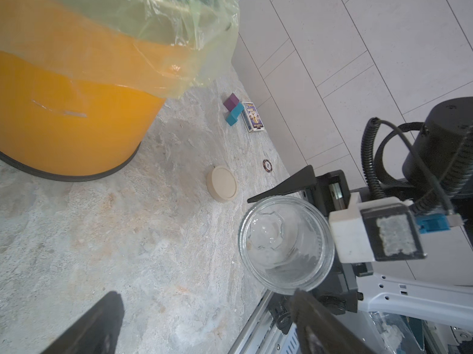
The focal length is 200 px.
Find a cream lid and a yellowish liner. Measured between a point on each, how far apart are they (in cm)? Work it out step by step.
Cream lid: pixel (221, 187), depth ≈ 45.1 cm
Yellowish liner: pixel (147, 30), depth ≈ 12.6 cm
Gap in the image plane ≈ 12.1 cm
Depth gap = 45.1 - 12.6 = 32.5 cm
Total distance = sqrt(gap in the image plane^2 + depth gap^2) = sqrt(12.1^2 + 32.5^2) = 34.7 cm
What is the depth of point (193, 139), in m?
0.466
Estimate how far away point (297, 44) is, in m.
0.591
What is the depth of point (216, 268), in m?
0.396
